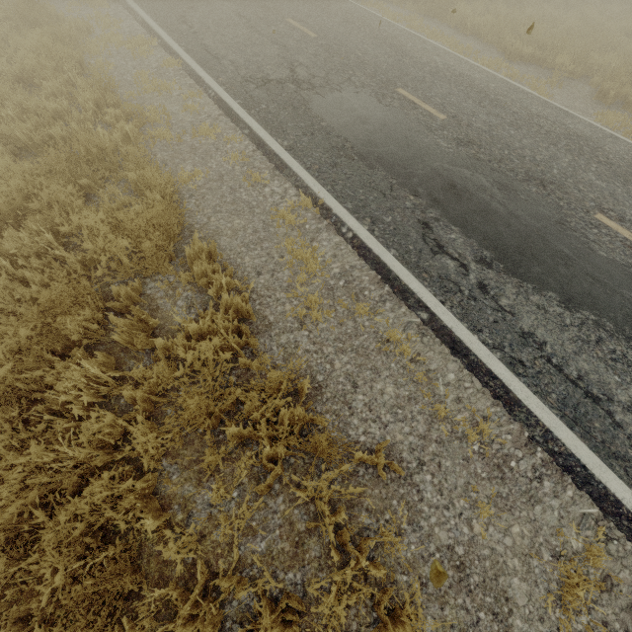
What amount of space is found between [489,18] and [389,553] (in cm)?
1528

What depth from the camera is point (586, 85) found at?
30.2ft

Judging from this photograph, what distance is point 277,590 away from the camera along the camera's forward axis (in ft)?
8.43

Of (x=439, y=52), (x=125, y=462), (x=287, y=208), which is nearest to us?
(x=125, y=462)

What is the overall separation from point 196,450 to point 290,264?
2.60 m

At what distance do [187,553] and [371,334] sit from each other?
2838 mm

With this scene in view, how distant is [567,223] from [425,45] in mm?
7841

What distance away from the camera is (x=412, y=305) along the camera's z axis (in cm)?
416

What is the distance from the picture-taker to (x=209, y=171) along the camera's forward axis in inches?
218

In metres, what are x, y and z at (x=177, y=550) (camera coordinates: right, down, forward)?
(-1.10, 1.86, 2.50)

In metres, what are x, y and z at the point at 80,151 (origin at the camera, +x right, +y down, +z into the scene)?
(-3.48, -2.43, 4.66)

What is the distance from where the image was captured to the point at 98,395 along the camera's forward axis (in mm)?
3338

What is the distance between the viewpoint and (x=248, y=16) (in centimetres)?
930

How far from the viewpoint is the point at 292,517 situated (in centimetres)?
284

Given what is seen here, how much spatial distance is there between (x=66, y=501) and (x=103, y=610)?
0.91 metres

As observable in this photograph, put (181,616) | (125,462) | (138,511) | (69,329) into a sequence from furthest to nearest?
1. (69,329)
2. (125,462)
3. (138,511)
4. (181,616)

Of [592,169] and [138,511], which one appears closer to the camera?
[138,511]

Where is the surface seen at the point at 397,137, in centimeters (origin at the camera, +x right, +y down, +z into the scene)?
(158, -346, 614)

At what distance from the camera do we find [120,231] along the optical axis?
430 centimetres

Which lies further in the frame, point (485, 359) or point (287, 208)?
point (287, 208)

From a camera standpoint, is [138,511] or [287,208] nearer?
[138,511]

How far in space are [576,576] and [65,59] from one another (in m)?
11.1

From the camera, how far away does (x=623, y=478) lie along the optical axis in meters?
3.09
